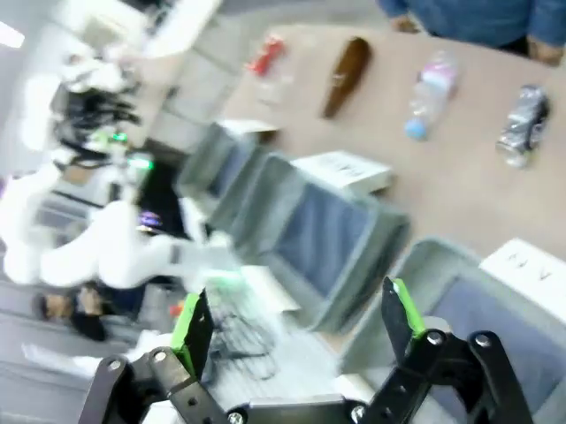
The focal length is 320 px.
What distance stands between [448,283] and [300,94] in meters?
0.657

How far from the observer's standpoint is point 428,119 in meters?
0.500

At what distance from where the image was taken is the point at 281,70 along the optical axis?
92.4cm

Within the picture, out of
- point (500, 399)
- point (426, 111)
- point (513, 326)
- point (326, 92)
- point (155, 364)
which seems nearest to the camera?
point (500, 399)

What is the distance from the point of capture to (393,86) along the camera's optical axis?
1.905ft

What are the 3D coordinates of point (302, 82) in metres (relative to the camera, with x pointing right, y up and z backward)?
(0.071, 0.389, -0.845)

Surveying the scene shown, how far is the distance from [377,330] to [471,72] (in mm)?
448

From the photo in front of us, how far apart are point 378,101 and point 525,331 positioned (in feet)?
1.646

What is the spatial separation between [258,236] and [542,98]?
0.565m

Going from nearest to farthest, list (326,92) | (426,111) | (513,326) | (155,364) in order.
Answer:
1. (155,364)
2. (513,326)
3. (426,111)
4. (326,92)

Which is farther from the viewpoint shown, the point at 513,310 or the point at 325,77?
the point at 325,77

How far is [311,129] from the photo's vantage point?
755mm

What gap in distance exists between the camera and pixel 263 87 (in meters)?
0.963

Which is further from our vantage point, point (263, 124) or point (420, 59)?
point (263, 124)

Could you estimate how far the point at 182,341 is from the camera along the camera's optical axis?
0.108m

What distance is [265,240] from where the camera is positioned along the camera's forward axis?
0.650 meters

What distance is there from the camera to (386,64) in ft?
1.980

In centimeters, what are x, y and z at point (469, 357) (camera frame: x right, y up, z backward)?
(6.1, -4.3, -8.3)

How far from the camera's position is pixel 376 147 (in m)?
0.584

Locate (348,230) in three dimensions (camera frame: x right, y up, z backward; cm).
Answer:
(12.5, -1.5, -56.1)

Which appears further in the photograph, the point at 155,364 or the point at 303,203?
the point at 303,203

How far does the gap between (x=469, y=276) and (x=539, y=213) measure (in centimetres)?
13.4

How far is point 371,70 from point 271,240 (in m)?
0.433
